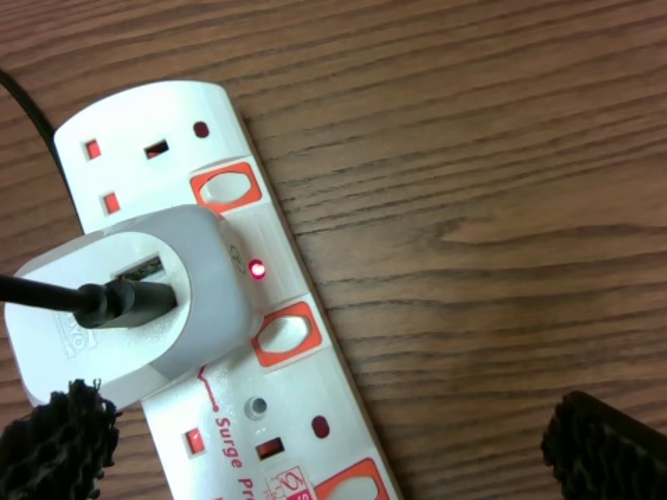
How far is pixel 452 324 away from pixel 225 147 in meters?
0.10

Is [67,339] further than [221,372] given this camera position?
No

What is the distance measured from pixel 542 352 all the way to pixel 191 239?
12.7cm

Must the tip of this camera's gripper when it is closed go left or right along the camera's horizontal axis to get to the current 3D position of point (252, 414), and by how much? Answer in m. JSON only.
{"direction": "left", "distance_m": 0.027}

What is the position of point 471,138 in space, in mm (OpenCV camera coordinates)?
(55, -44, 177)

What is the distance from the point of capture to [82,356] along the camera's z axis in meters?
0.12

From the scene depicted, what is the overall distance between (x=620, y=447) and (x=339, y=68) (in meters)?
0.16

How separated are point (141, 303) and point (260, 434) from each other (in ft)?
0.21

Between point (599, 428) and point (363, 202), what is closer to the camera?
point (599, 428)

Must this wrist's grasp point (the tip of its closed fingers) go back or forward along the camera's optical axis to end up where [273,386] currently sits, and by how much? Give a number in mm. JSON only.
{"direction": "forward", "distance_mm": 48}

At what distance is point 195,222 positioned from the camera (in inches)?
4.94

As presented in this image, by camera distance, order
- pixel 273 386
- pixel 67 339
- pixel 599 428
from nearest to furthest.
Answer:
pixel 599 428
pixel 67 339
pixel 273 386

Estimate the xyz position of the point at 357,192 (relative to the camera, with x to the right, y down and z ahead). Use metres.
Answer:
(0.010, -0.023, 0.178)

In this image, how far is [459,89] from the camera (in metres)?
0.18

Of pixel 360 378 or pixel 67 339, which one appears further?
pixel 360 378

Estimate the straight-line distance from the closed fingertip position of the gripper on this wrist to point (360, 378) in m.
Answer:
0.07

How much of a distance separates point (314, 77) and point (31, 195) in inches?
5.11

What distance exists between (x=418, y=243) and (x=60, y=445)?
129 millimetres

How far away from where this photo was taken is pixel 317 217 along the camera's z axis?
17.7 cm

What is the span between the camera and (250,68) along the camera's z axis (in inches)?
7.49

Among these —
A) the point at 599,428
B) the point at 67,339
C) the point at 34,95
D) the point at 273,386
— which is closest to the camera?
the point at 599,428

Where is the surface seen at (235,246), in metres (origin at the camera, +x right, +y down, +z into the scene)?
(-0.030, -0.001, 0.141)

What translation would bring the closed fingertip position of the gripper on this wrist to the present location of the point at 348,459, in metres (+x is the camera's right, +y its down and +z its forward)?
(0.003, 0.031, 0.046)

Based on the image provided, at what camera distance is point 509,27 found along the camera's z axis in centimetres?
18.2

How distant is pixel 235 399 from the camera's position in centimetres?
14.4

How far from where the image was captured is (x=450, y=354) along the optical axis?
165mm

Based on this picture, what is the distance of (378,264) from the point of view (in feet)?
0.56
